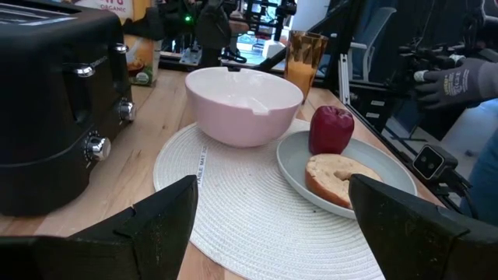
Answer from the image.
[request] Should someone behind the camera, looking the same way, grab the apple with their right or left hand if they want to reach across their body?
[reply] left
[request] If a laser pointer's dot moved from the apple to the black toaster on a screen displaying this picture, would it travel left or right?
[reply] left
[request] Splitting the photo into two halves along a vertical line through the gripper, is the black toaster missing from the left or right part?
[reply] right
